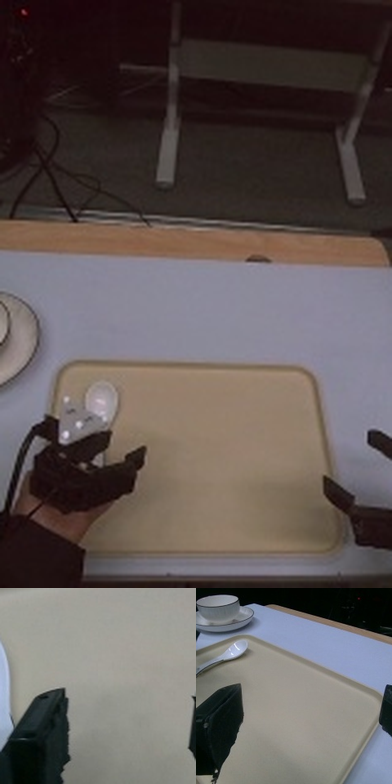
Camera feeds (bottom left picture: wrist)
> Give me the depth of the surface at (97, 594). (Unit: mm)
Looks like 249 millimeters.
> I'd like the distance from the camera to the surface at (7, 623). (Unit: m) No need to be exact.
Its depth is about 0.22 meters.
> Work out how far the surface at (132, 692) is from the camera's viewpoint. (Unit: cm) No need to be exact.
It's roughly 21 centimeters from the lens.
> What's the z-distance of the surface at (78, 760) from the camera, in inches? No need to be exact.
7 inches from the camera.
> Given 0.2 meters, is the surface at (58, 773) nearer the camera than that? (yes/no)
yes
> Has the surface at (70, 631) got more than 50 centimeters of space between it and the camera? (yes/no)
no
